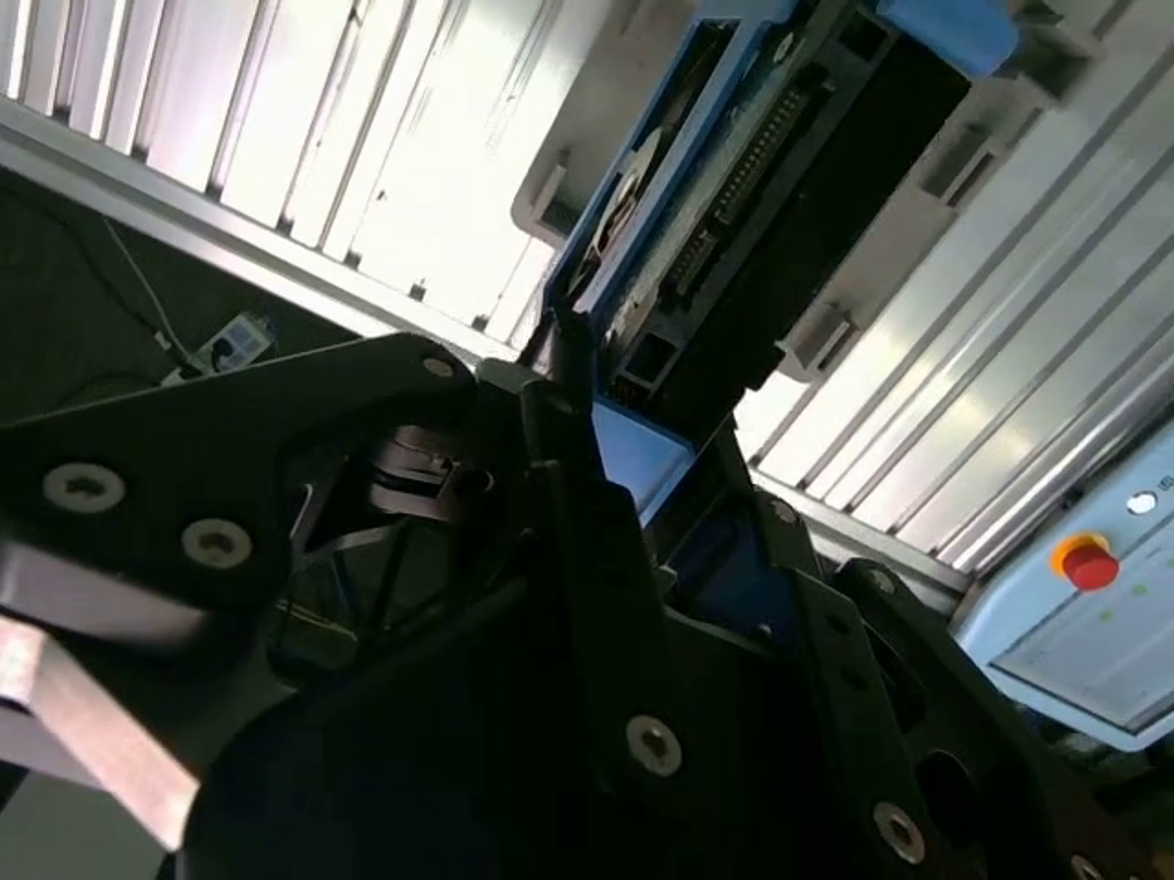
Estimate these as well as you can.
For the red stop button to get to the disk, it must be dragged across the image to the left.
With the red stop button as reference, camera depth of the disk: closer.
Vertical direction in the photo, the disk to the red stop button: down.
